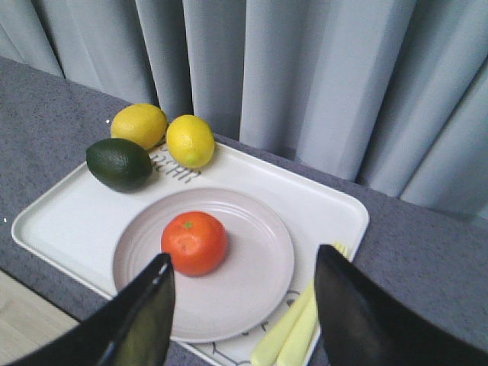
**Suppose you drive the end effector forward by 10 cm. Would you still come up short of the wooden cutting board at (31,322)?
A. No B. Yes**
B.

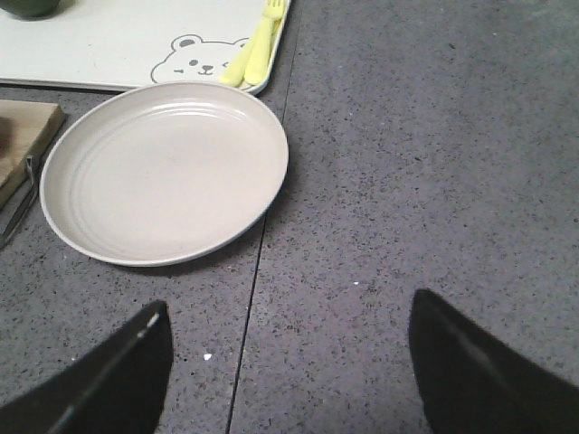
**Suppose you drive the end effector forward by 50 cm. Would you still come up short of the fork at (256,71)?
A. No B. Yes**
A.

